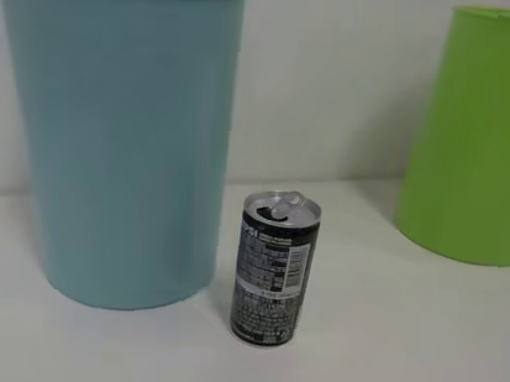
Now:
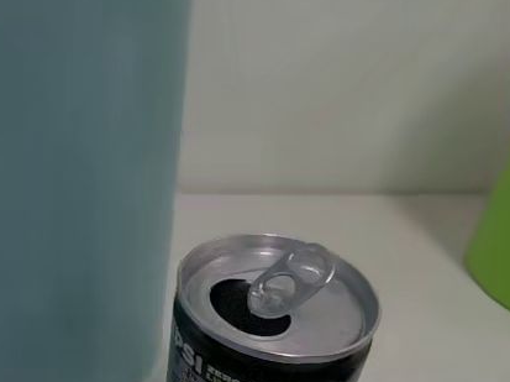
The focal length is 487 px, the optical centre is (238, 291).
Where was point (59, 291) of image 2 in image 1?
[182, 223]
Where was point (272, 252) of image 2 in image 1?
[278, 197]
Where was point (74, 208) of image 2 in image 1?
[192, 184]
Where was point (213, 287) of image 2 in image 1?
[257, 209]
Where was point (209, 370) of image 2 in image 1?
[260, 234]
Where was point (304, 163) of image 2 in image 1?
[286, 162]
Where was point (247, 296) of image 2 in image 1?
[270, 212]
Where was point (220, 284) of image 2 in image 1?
[260, 208]
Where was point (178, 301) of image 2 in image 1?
[245, 212]
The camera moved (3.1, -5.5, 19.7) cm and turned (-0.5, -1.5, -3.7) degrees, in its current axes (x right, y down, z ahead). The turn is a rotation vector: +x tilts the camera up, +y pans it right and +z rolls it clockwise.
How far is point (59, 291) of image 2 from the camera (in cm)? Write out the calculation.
Match in image 1: (182, 223)
Lens distortion: small
With the camera's turn undone = (182, 223) rotated by (0.5, 1.5, 3.7) degrees = (199, 216)
Parallax in x = 199 - 59 = 140 px
Pixels from centre = 199 - 238 = -39 px
Depth = (focal length · move right - pixels from centre · move ahead) / parallax = (487 · 3.1 - (-39) · 19.7) / 140 = (1509.7 - (-768.3)) / 140 = 2278 / 140 = 16.3 cm
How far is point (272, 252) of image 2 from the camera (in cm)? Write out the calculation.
Match in image 1: (278, 197)
Lens distortion: small
With the camera's turn undone = (278, 197) rotated by (0.5, 1.5, 3.7) degrees = (297, 196)
Parallax in y = 196 - 252 = -56 px
Pixels from centre = 196 - 291 = -95 px
Depth = (focal length · move down - pixels from centre · move ahead) / parallax = (487 · (-5.5) - (-95) · 19.7) / (-56) = (-2678.5 - (-1871.5)) / (-56) = -807 / (-56) = 14.4 cm
